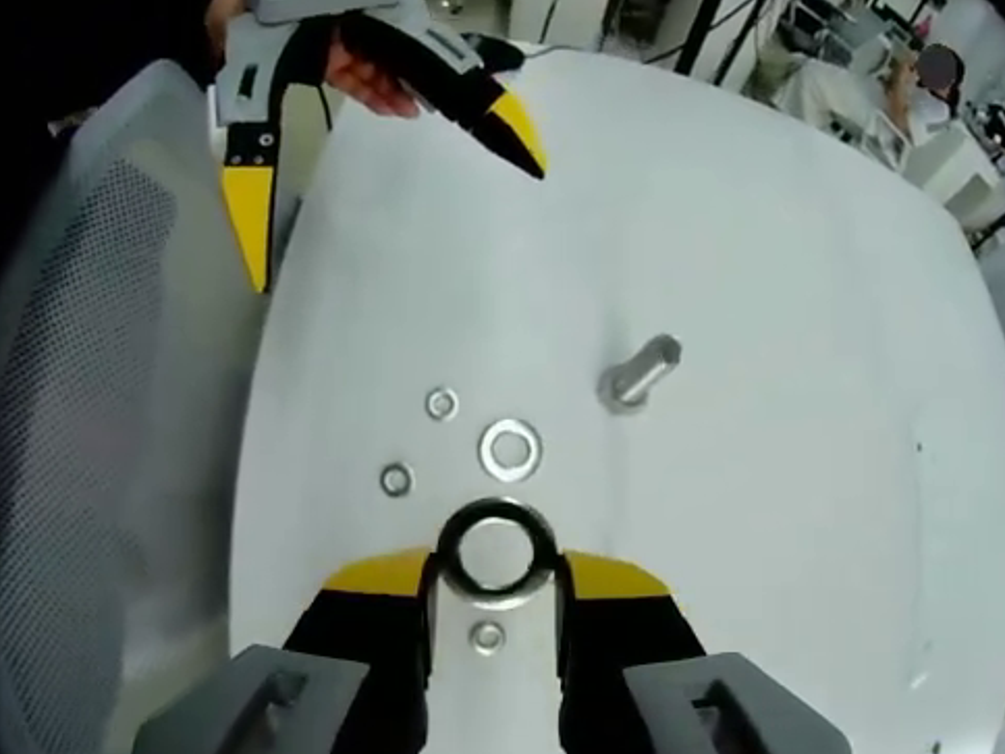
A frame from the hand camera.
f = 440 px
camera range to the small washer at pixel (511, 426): 253 mm
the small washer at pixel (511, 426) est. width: 36 mm
